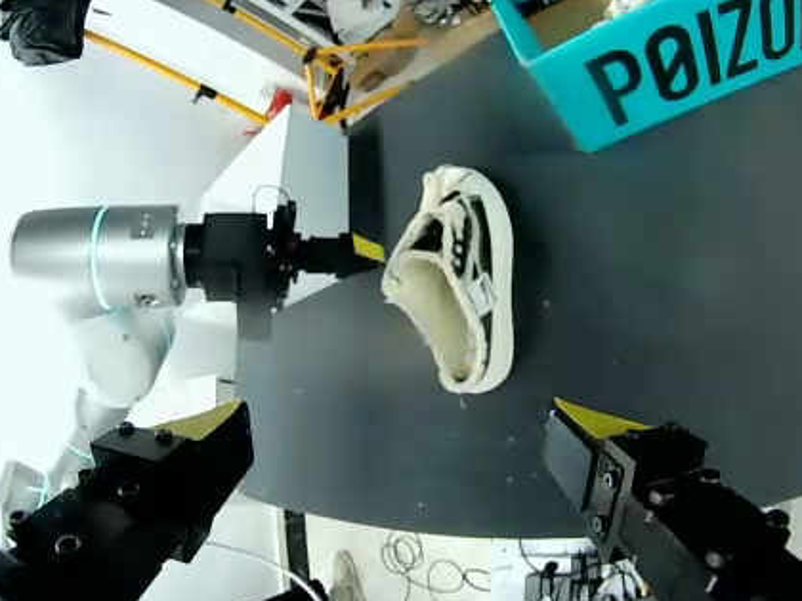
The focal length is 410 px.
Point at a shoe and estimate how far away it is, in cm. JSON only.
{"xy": [447, 277], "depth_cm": 38.2}
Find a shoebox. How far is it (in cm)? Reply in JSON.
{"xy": [634, 52], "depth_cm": 26.6}
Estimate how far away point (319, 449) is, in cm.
56.7
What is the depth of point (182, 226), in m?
0.320
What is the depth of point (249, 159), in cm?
74.1
